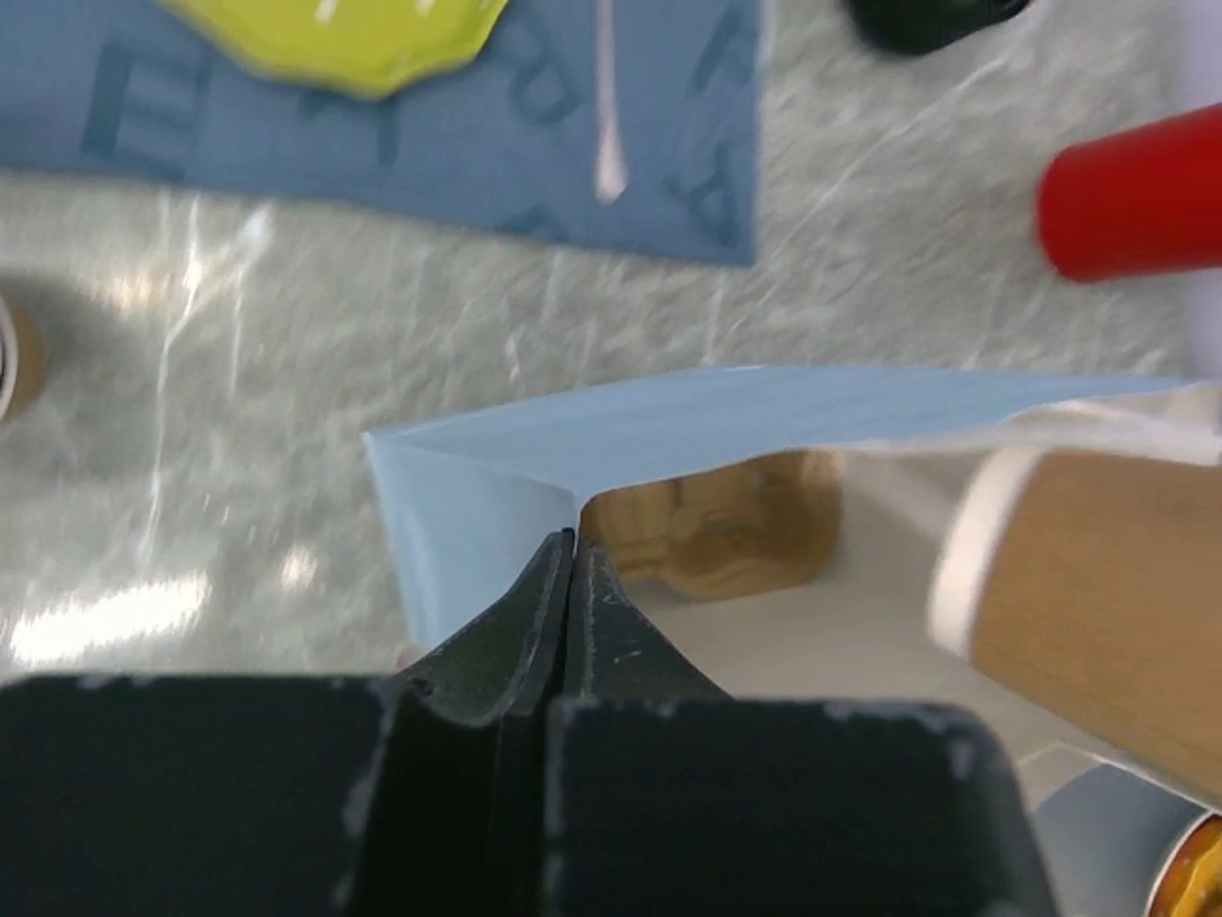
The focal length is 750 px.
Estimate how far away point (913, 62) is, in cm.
49.9
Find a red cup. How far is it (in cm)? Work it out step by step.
Position in the image: (1131, 201)
Opposite edges: (1126, 132), (1141, 273)
Span in pixels = √((1141 − 1126)² + (273 − 132)²) = 142 px
Actual span ≈ 9.8 cm
Depth = focal length × actual span ÷ span in pixels = 750 × 9.8 ÷ 142 = 51.8 cm
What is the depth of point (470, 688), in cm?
7.6
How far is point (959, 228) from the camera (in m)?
0.530
